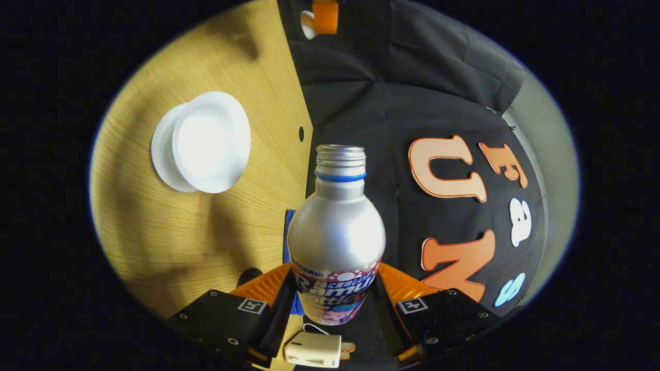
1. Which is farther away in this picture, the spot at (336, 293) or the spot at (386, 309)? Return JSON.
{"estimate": "spot at (336, 293)"}
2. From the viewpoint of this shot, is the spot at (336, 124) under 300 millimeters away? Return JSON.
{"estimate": false}
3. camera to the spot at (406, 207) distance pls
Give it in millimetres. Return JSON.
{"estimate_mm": 456}
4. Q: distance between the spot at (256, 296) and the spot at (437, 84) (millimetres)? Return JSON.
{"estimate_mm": 901}
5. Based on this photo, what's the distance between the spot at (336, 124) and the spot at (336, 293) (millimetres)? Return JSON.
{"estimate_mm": 599}
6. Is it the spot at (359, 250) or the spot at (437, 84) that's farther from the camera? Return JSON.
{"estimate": "spot at (437, 84)"}
